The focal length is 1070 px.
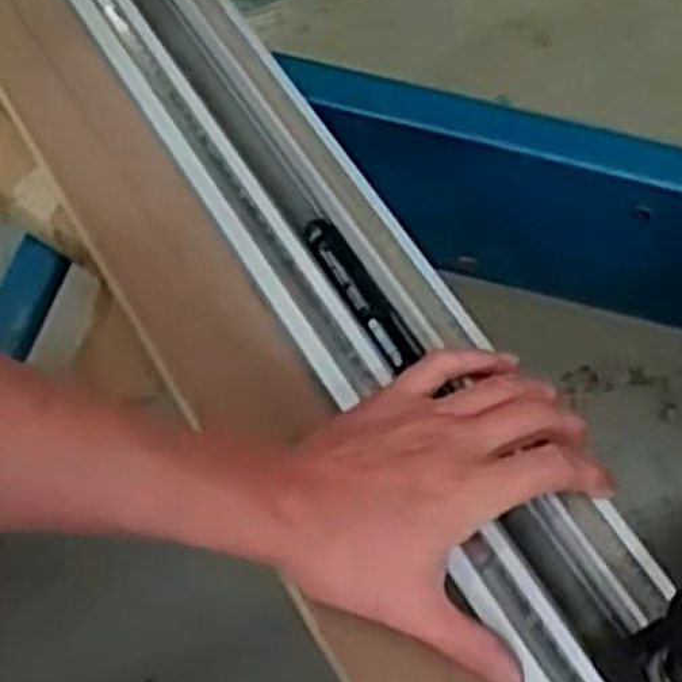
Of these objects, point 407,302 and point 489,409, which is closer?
point 489,409

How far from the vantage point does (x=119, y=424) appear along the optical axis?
0.443 metres

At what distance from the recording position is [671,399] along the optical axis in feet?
5.474

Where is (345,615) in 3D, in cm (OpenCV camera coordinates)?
(0.2, 12.6, 49.3)

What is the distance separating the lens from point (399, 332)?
564 mm

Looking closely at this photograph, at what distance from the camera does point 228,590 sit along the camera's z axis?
138.8 cm

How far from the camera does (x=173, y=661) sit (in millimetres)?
1374

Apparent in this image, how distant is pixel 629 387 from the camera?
167.9 centimetres

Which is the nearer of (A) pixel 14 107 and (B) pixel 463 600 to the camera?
(B) pixel 463 600

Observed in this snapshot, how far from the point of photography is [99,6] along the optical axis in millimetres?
700

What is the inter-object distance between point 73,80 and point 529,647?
0.469 m

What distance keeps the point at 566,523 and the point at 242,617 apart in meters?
0.946

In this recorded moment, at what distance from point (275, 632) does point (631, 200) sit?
0.701m

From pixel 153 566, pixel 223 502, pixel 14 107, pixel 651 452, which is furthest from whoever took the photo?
pixel 651 452

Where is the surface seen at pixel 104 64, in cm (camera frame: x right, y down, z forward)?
(-15.4, -18.1, 70.0)

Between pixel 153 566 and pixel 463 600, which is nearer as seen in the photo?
pixel 463 600

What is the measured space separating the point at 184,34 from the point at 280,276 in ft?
0.656

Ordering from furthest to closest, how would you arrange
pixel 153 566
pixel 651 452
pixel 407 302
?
pixel 651 452, pixel 153 566, pixel 407 302

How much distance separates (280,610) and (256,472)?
3.095ft

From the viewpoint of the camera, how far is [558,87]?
204.4cm

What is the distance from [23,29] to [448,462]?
1.481ft

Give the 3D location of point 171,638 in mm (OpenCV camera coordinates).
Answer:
(-217, 380, 1379)

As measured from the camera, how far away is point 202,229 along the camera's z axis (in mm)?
649
